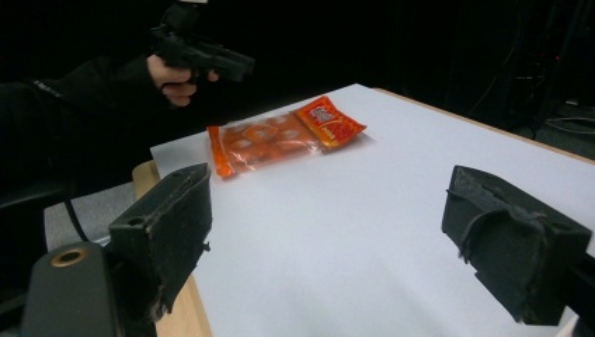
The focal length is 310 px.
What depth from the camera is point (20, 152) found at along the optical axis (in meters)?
0.41

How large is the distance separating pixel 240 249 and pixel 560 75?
5.419 feet

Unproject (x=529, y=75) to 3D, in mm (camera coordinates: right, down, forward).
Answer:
(1169, -467, 1519)

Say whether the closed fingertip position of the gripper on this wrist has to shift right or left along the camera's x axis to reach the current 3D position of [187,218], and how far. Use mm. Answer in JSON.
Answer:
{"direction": "left", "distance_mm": 37}

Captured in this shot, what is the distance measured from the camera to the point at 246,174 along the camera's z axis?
471 millimetres

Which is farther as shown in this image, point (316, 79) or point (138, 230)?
point (316, 79)

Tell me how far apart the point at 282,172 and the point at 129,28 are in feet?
2.95

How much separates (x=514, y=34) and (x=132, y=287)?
1.66 meters

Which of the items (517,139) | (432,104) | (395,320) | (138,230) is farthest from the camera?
(432,104)

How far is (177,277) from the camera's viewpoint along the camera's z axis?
0.07m

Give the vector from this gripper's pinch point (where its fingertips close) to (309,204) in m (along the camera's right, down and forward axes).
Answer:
(0.008, 0.041, 0.285)

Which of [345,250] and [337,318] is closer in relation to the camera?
[337,318]

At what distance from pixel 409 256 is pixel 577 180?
253mm

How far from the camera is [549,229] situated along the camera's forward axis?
0.203 feet

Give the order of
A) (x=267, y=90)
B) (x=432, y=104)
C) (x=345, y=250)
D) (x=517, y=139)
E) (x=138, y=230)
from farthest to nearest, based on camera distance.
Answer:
(x=432, y=104) → (x=267, y=90) → (x=517, y=139) → (x=345, y=250) → (x=138, y=230)

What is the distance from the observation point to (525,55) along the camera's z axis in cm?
154.9

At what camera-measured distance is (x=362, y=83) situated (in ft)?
5.43

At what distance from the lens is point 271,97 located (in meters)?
1.36

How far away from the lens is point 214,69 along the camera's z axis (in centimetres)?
40.4

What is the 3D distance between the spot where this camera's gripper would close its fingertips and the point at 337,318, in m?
0.20

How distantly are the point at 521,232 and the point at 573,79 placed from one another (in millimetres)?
2365

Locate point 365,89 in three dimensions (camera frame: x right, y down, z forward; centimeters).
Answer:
(16.1, -18.5, 71.6)

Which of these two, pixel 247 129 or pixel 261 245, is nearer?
pixel 261 245

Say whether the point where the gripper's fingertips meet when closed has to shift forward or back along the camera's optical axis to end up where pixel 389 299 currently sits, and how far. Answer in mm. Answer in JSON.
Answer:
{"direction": "forward", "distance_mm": 162}

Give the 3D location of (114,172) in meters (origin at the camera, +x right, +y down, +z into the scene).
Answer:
(-0.770, 0.017, 1.282)

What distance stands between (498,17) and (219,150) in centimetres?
134.7

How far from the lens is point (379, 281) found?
29.1 centimetres
